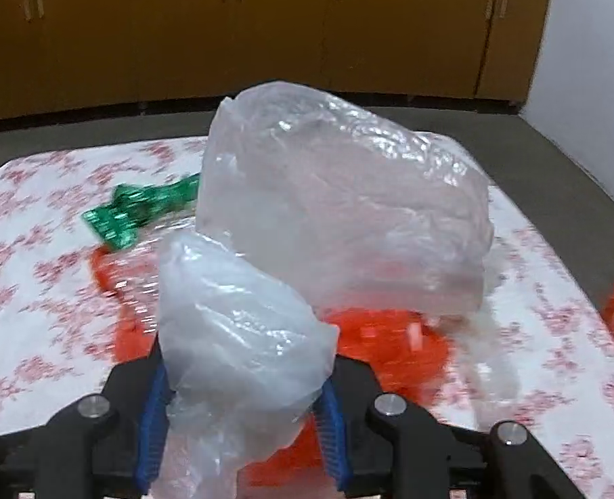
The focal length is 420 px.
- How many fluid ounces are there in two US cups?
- Two US cups hold 16 US fluid ounces.
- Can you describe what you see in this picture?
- A gripper with black and blue fingers is holding a whitish plastic bag above a table with a floral pattern, where more plastic bags and wrappers in clear, red and green are lying.
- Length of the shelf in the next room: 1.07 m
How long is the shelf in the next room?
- 1.07 m
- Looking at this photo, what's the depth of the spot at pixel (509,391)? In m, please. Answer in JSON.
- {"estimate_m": 0.243}
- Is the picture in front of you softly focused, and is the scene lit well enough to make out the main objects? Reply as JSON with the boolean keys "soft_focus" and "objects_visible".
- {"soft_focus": true, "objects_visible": true}
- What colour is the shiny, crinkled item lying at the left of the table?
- Metallic green
